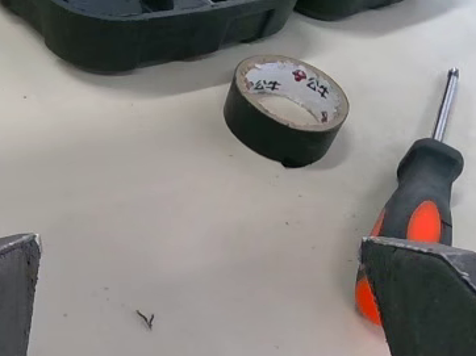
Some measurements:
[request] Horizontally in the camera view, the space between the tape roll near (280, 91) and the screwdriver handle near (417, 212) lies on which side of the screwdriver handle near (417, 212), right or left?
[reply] left
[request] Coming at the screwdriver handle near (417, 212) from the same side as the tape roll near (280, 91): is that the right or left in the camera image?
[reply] left
